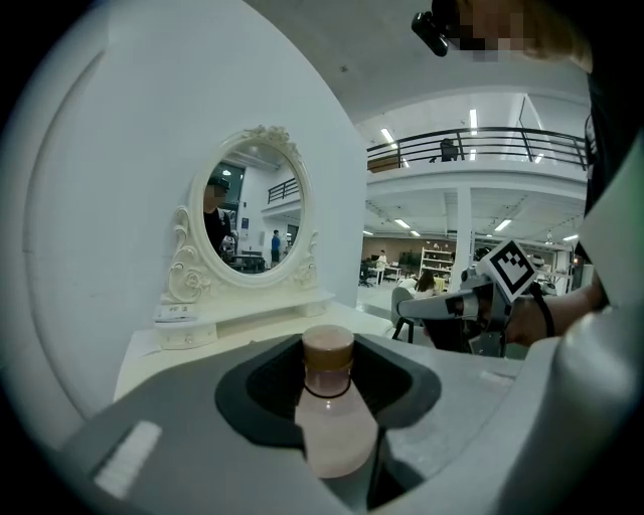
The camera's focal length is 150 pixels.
How much farther from the camera is the spot at column 462, row 228 than the spot at column 352, row 219 in meters? Roughly is fine. Answer in JSON.
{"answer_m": 0.80}
What is the distance between the camera and the spot at column 350, row 260 in meters? Roughly is fine. Answer in JSON.
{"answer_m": 1.12}
Need the closer of the spot at column 461, row 209 and the spot at column 281, row 301 to the camera. Answer in JSON.
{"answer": "spot at column 281, row 301"}
From the camera, how far is the spot at column 374, row 135 in meters? Roughly is fine. Answer in JSON.
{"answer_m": 3.71}
Depth of the spot at column 351, row 229 from the viewer in meters? Roughly is fine. Answer in JSON.
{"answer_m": 1.09}
